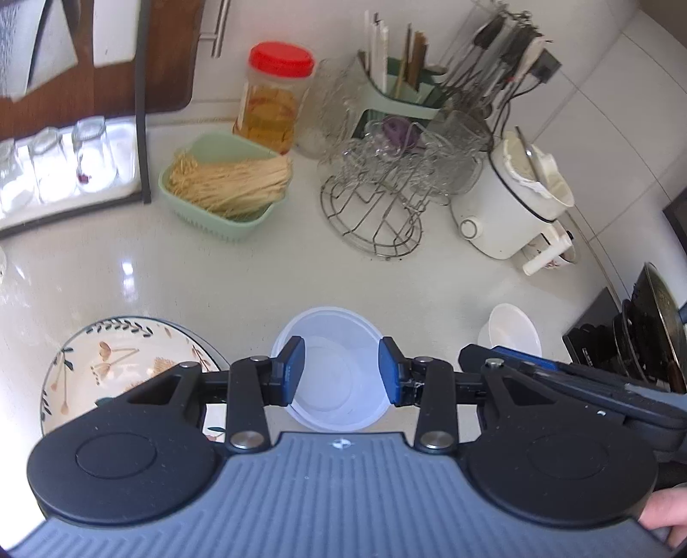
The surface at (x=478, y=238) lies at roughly 53.2 centimetres from the camera.
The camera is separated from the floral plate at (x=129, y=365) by 23.1 centimetres.
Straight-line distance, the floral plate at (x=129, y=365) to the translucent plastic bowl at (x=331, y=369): 19.4 centimetres.
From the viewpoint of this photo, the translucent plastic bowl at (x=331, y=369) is 30.6 centimetres away.
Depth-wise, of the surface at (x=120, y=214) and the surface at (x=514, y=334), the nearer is the surface at (x=120, y=214).
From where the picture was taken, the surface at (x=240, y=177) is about 33.7 centimetres away.
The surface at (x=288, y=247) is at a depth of 40.0 centimetres.
